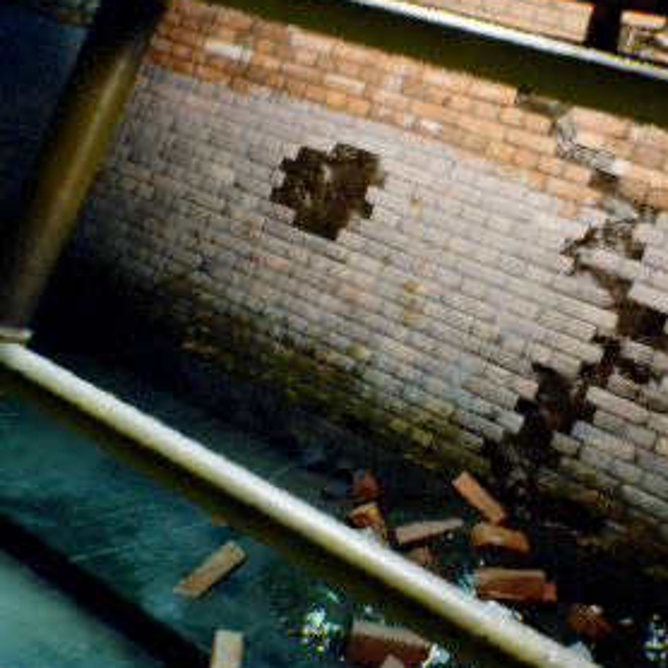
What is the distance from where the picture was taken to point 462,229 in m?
4.08

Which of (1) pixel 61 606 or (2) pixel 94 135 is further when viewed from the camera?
(1) pixel 61 606

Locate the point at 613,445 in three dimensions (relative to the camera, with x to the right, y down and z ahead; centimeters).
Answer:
(136, 54, 354)

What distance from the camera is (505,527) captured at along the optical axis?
12.0 feet

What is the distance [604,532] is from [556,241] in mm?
1452

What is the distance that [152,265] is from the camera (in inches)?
201

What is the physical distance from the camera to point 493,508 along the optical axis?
3656mm

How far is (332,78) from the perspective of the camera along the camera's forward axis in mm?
4593

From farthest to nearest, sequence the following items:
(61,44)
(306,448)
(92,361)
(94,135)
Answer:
(61,44) → (92,361) → (306,448) → (94,135)

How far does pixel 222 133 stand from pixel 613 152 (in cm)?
246

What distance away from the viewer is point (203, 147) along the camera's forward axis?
5.03 m

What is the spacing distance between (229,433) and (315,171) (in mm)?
1551

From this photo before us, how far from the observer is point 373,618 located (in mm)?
3089

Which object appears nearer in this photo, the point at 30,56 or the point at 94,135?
the point at 94,135

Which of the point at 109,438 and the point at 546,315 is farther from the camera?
the point at 546,315

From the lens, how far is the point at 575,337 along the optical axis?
12.1 ft

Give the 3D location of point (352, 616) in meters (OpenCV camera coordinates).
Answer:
(0.09, 1.10, 3.07)

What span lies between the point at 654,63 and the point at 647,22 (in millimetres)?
205

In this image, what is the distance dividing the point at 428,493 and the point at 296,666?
128cm

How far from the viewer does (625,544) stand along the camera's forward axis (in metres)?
3.44

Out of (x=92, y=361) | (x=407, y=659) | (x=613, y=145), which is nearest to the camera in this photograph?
(x=407, y=659)

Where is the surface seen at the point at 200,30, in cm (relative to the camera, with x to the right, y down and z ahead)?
(-81, -195, 513)

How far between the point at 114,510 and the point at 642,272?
2656 millimetres
